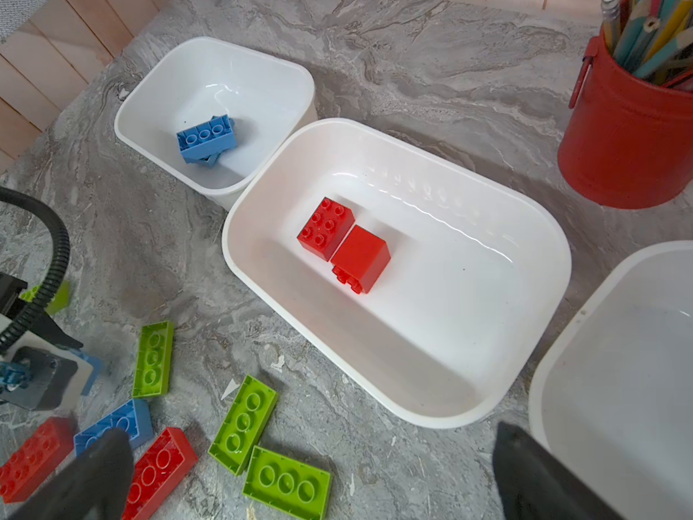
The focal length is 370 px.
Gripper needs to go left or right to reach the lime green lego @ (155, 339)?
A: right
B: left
B
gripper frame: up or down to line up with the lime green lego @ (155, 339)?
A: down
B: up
A
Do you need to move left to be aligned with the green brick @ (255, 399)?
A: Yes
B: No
A
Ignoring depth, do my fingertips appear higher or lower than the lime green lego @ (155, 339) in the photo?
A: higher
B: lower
B
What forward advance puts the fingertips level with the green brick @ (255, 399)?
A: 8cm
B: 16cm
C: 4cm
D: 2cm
B
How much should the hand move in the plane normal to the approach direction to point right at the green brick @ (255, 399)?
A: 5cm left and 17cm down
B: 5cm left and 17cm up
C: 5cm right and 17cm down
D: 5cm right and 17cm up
A
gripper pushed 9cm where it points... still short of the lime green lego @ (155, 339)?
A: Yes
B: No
A
